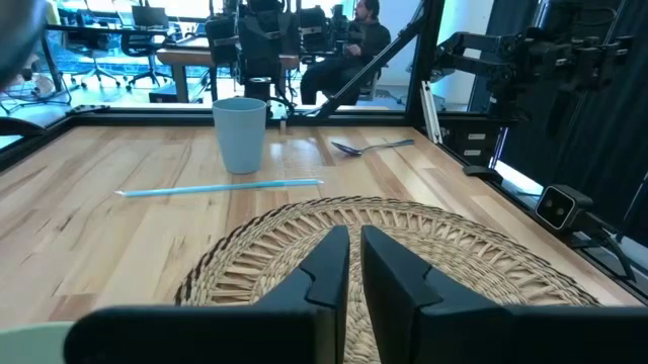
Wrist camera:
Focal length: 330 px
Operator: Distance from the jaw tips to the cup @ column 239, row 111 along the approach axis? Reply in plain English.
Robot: Something like 36.7 centimeters.
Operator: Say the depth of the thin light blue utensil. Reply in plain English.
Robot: Estimated at 48.8 centimeters.
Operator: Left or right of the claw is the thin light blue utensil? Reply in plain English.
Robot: Left!
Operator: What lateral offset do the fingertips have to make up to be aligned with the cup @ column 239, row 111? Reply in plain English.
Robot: About 13.2 centimeters left, I think.
